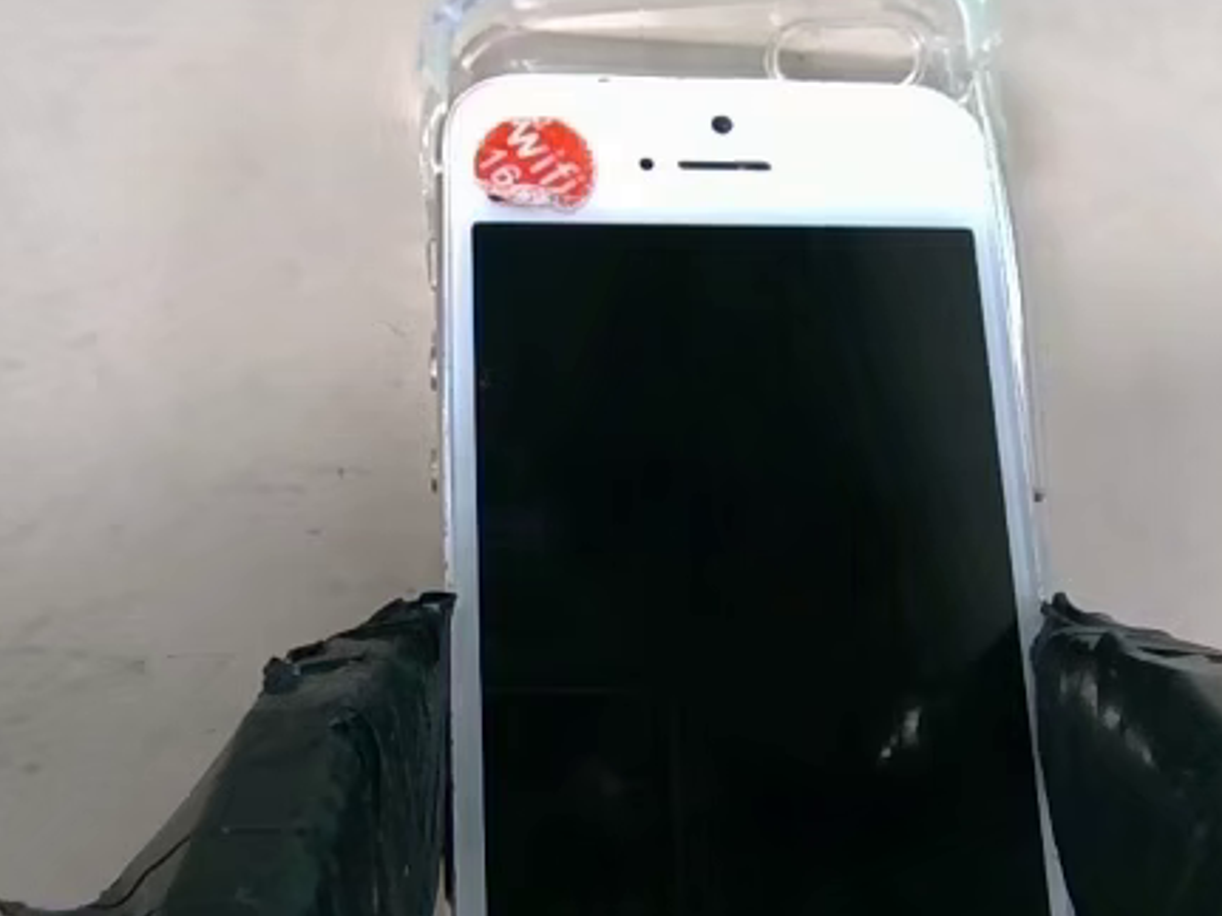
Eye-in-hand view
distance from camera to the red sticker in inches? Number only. 4
